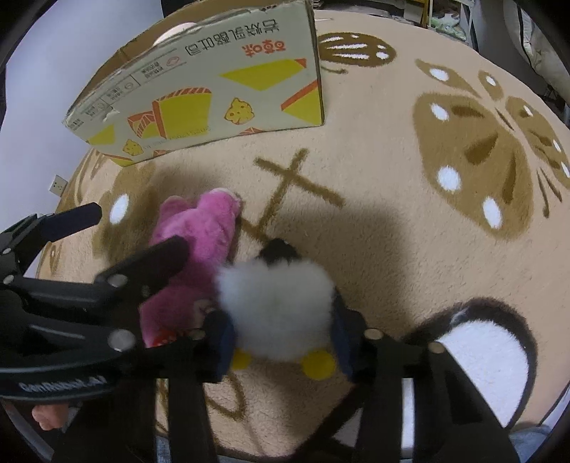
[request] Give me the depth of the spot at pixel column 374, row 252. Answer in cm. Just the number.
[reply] 13.0
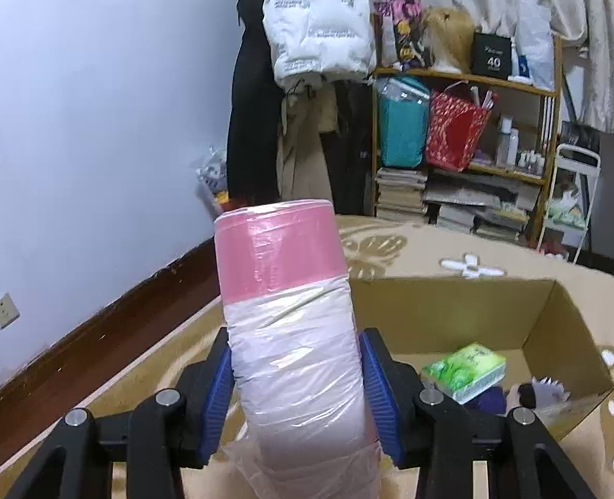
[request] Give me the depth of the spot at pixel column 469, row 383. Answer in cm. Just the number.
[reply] 25.0
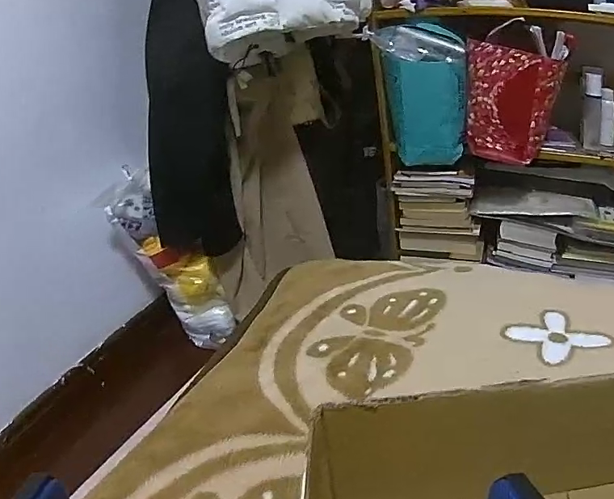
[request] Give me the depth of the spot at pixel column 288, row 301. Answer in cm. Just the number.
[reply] 61.8
